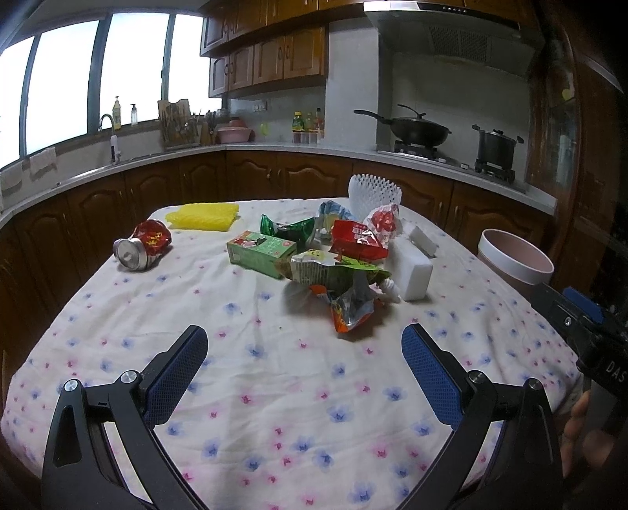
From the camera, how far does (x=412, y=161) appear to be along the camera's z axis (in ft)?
2.872

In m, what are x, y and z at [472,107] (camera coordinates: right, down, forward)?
(0.996, -0.879, 0.944)

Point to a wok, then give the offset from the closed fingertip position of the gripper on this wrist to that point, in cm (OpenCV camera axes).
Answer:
(420,132), offset (57.7, -64.9, 83.5)

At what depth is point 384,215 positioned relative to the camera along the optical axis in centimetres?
34.8

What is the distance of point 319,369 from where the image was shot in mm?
187

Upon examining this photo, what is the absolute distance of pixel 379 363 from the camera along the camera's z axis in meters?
0.191

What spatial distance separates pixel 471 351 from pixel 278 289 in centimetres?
23.1

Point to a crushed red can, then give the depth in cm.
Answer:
(143, 249), 29.4 cm

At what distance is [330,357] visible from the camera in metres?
0.199

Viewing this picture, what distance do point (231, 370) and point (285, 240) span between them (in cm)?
19.6

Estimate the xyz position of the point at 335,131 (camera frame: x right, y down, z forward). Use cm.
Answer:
(20.1, -75.5, 130.1)

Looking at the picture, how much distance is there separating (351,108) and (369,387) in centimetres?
141.5

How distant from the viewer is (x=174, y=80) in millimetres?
1471

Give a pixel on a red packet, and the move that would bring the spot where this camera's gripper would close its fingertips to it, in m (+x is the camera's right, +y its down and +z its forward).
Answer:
(355,239), offset (0.069, -0.058, 0.178)

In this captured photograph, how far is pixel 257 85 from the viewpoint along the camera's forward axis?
4.777 ft

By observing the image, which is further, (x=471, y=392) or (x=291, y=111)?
(x=291, y=111)

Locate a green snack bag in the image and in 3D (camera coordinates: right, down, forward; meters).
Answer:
[333,271], at (0.031, 0.013, 0.233)

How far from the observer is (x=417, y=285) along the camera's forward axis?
25.6cm

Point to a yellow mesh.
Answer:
(204, 216)

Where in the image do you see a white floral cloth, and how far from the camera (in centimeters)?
(274, 392), 16.5 centimeters

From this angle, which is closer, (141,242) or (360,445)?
(360,445)

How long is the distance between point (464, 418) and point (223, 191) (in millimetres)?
1674

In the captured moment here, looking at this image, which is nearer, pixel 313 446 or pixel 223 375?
pixel 313 446
